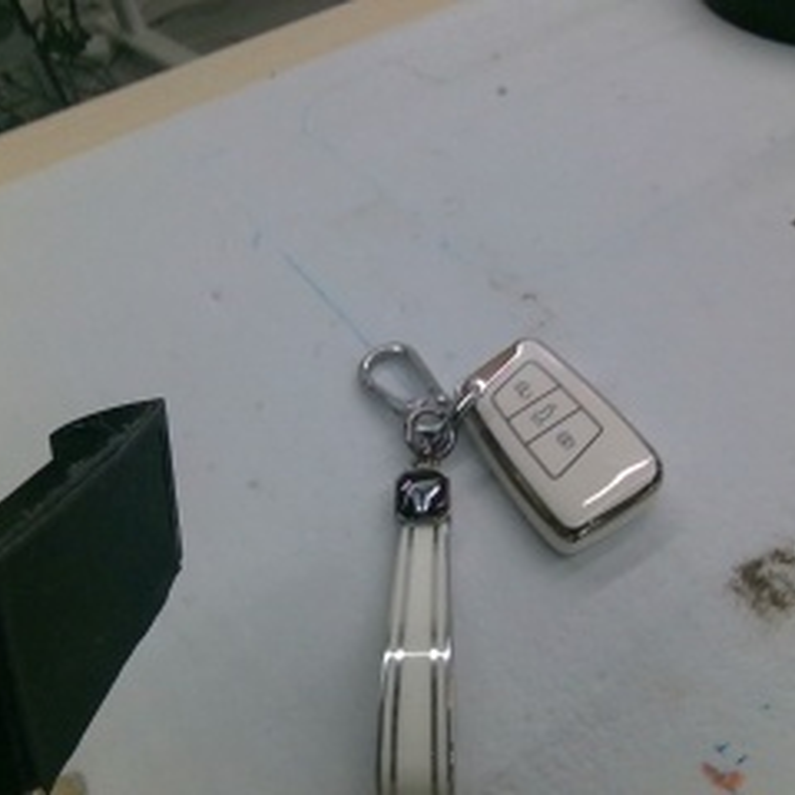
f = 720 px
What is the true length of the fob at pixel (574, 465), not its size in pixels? 65 mm.
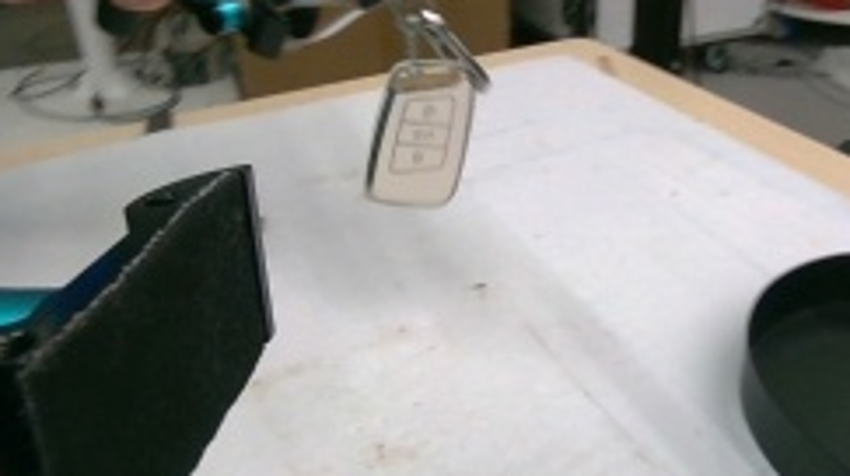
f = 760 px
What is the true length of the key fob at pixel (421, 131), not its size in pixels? 60 mm.
